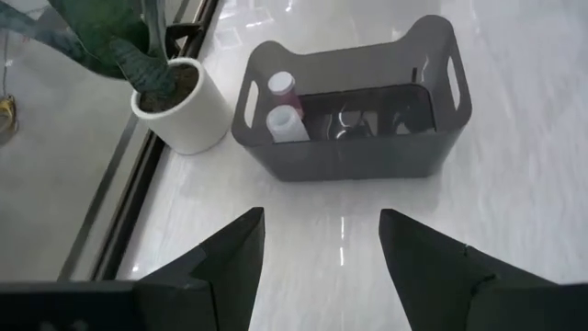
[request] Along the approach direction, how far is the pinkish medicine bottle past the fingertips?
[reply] I'd say 219 mm.
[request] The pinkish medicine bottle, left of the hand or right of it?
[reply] From what I can see, left.
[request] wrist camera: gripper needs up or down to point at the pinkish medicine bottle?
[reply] Up, toward the pinkish medicine bottle.
